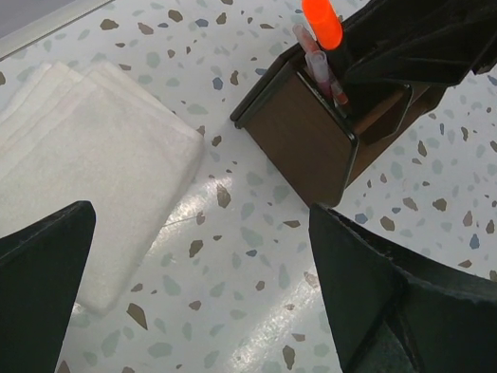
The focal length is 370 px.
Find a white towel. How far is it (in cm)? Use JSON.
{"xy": [107, 147], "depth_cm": 34.1}
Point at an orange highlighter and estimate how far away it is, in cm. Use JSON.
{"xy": [319, 11], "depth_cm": 22.2}
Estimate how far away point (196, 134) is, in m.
0.342
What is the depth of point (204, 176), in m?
0.384
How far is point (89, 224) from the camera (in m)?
0.142
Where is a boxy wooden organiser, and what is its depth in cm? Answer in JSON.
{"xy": [321, 149], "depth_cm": 31.6}
